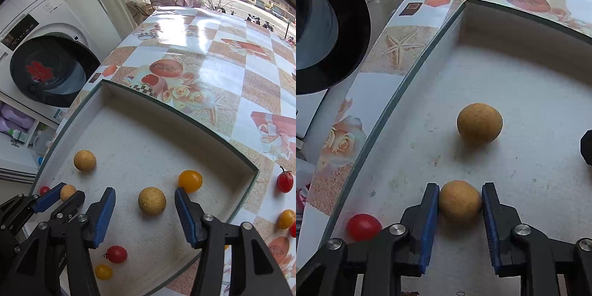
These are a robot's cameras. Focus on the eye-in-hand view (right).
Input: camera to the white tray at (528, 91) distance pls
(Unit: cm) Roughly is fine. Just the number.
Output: 15
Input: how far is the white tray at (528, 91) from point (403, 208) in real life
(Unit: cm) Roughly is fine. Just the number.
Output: 12
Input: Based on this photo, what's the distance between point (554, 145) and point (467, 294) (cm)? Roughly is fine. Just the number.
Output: 12
